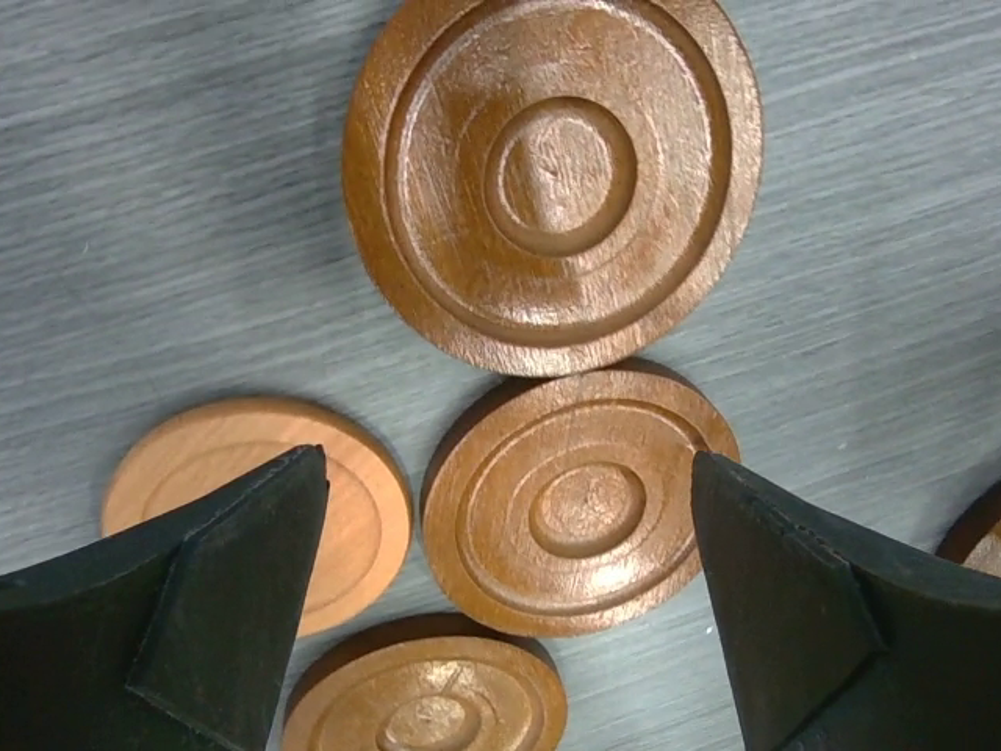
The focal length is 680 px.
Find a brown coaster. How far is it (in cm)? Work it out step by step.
Position in the image: (552, 141)
Endpoints: (344, 187), (756, 187)
Apparent size = 756 - 344 = 412 px
True size: about 10.7 cm
Depth = focal length * true size / apparent size = 680 * 10.7 / 412 = 17.7 cm
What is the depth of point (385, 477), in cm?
20.5
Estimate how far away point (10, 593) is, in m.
0.068
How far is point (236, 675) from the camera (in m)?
0.102
